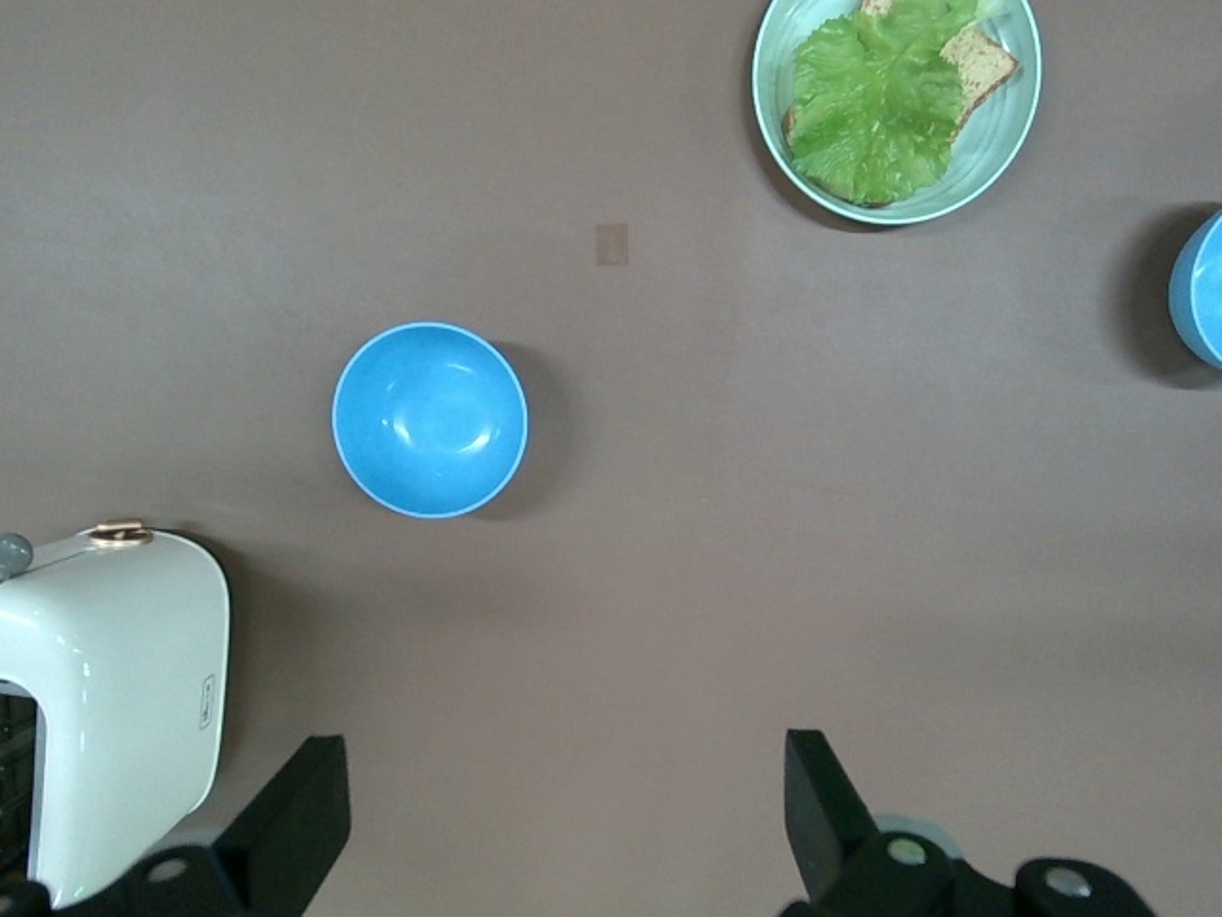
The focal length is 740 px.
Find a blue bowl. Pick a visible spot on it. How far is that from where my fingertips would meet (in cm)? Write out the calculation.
Where the fingertips would meet: at (570, 746), depth ≈ 16.4 cm
Blue bowl: at (430, 405), depth ≈ 55.1 cm
Forward = object depth − fingertip depth = 55.1 − 16.4 = 38.7 cm
Right of the fingertips ≈ -12.9 cm
Down from the fingertips ≈ -10.8 cm
Straight-line distance = √(forward² + right² + down²) = √(38.7² + (-12.9)² + (-10.8)²) = 42.2 cm
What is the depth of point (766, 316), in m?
0.546
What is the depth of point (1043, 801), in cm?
58.9
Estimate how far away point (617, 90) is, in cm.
52.8
